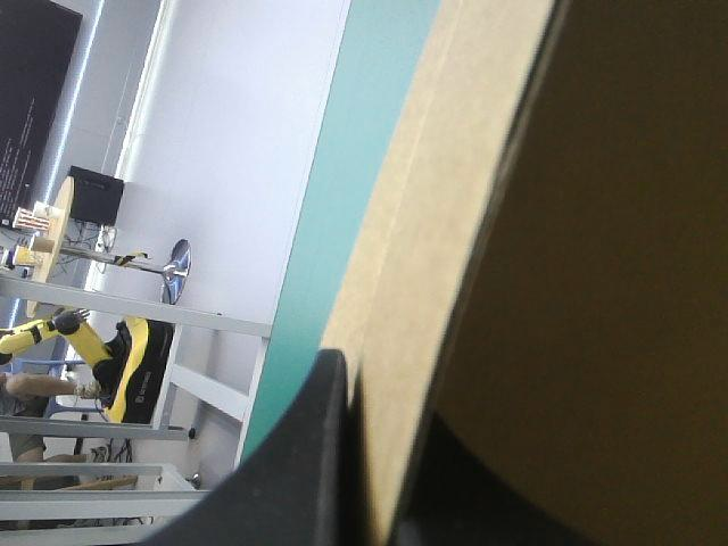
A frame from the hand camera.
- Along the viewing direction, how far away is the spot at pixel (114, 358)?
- About 2.53 metres
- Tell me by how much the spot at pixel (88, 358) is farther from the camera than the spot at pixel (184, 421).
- About 0.34 metres
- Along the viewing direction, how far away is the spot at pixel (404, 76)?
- About 0.49 metres
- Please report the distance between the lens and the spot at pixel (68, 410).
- About 2.59 metres
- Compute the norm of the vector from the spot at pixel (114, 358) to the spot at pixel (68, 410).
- About 0.34 metres
